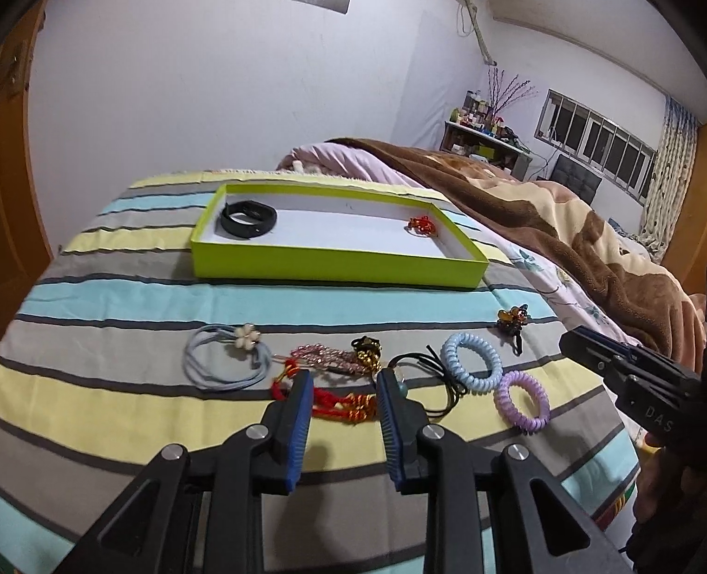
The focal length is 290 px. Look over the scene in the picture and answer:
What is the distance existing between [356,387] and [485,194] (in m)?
0.718

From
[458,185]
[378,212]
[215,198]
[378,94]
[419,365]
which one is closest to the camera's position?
[419,365]

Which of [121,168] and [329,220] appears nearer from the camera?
[329,220]

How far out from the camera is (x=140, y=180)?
37.1cm

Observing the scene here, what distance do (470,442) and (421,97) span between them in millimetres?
2208

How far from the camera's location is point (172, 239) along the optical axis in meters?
0.249

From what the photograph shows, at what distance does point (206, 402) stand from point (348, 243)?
213 millimetres

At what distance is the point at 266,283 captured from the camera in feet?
0.741

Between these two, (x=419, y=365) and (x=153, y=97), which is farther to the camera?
(x=153, y=97)

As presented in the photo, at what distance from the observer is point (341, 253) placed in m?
0.224

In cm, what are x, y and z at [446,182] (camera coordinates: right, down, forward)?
(24.9, -28.1, 70.4)

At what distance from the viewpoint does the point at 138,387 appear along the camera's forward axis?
12.7 centimetres

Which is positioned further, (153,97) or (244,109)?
(244,109)

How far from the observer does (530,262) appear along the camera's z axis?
1.638 feet

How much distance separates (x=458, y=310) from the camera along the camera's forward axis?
0.252m

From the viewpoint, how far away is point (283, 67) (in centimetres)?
102.6

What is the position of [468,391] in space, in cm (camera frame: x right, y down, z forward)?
(8.1, 7.2, 18.0)

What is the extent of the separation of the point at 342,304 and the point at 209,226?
0.152 meters

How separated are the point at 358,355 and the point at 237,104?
131.2 cm

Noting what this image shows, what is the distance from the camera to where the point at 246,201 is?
29.9 cm

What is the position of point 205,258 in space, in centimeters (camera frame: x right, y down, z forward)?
(-11.5, -2.4, 20.2)

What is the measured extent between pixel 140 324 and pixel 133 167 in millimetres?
1150

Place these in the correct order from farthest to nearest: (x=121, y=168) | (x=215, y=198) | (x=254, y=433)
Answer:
1. (x=121, y=168)
2. (x=215, y=198)
3. (x=254, y=433)
